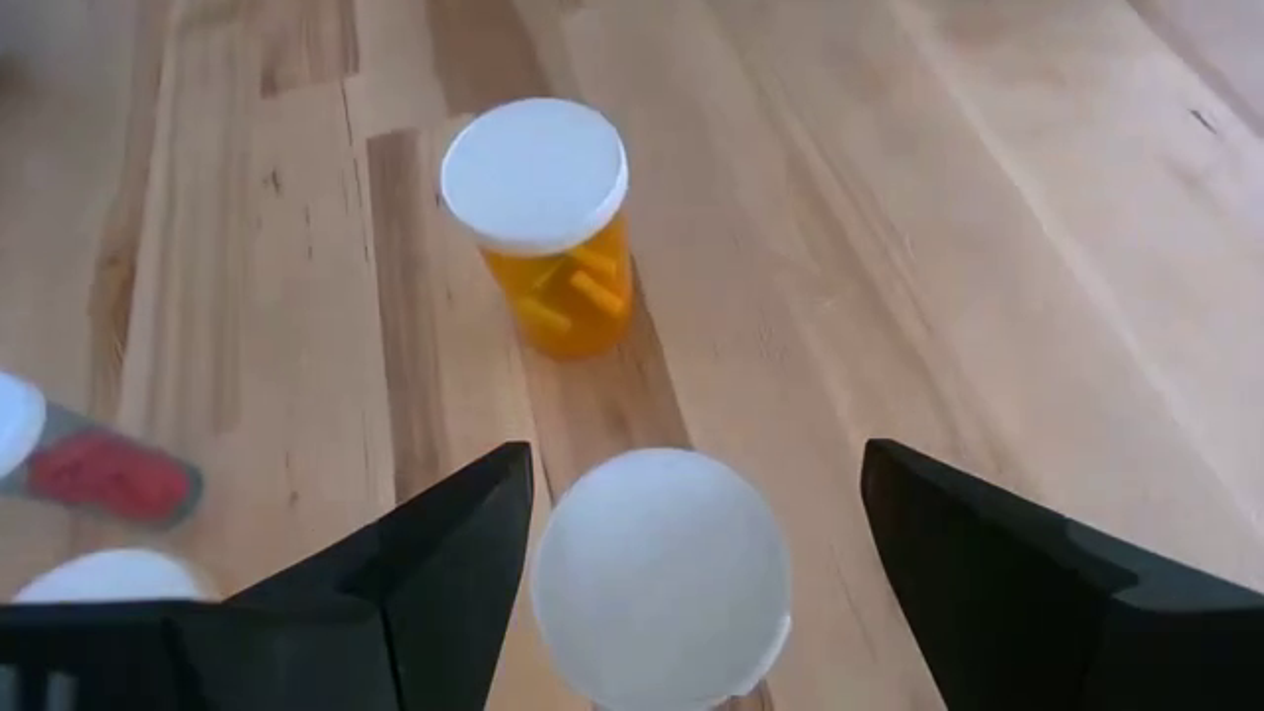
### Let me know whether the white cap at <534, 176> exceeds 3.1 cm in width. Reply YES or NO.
YES.

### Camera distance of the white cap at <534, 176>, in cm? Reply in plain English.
Its depth is about 15.5 cm.

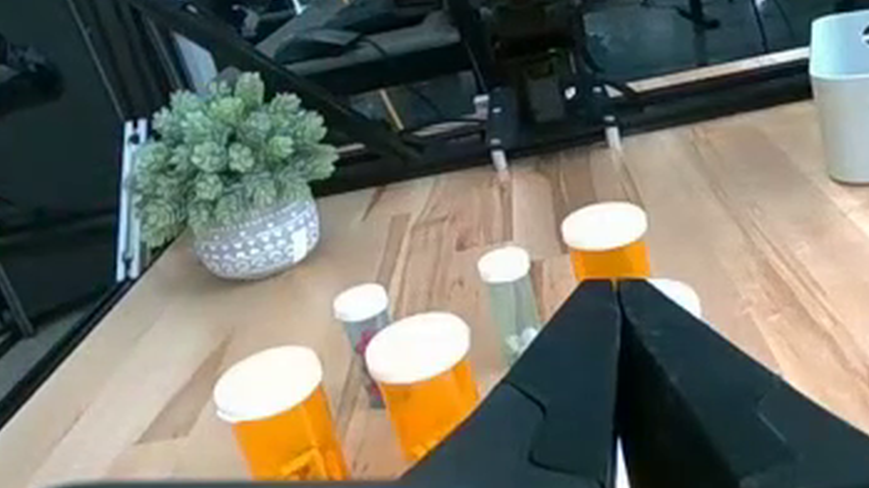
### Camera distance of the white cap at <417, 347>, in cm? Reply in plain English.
Its depth is about 35.2 cm.

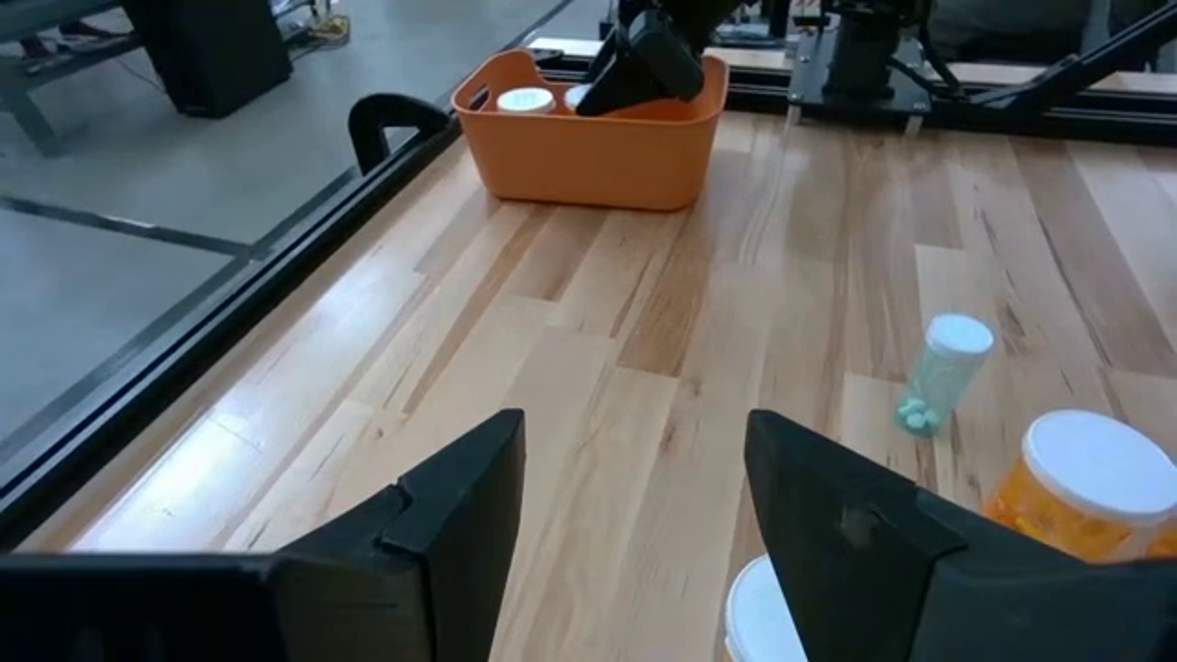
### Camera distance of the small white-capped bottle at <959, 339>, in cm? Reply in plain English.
Its depth is about 26.3 cm.

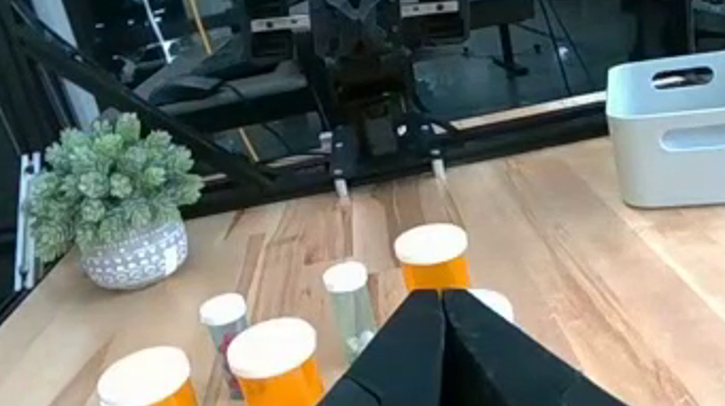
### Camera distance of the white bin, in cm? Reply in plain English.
Its depth is about 52.7 cm.

